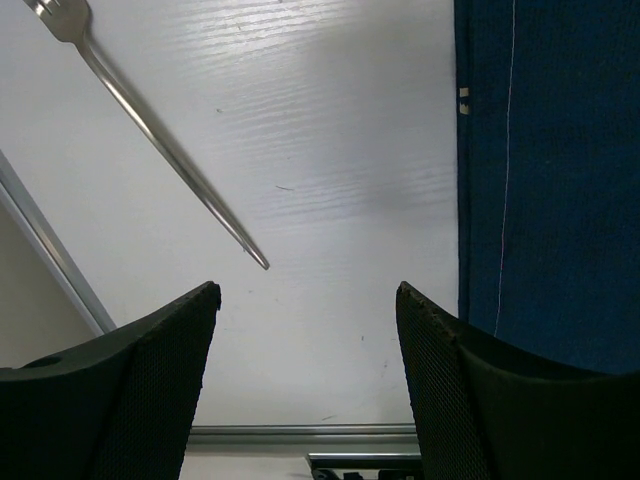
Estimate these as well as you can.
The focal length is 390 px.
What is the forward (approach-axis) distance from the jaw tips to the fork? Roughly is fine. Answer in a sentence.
I'd say 129 mm.
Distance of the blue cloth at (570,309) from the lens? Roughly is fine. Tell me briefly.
Looks like 255 mm.
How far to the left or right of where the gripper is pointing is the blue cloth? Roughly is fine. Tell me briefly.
Roughly 170 mm right for the blue cloth.
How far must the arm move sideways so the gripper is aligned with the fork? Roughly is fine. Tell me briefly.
Looks like 123 mm left.
